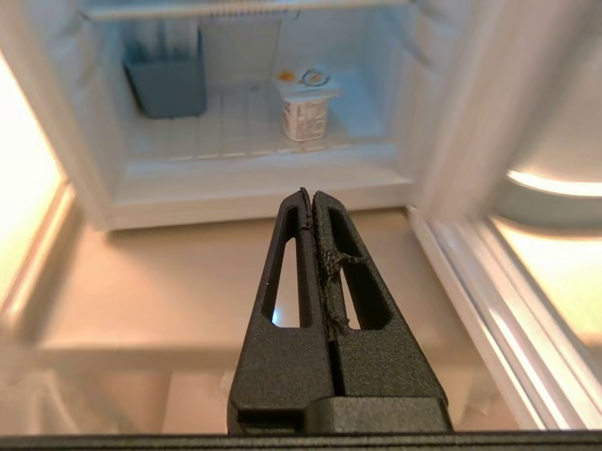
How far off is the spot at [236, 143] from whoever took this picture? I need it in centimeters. Approximately 47.9 cm.
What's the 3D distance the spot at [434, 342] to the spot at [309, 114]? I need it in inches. Approximately 10.6 in.
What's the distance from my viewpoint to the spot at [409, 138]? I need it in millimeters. Approximately 435 mm.
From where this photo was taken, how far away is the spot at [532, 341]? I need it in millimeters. Approximately 313 mm.
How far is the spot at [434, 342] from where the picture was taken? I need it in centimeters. Approximately 39.3 cm.
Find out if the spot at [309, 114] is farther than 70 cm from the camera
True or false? False.
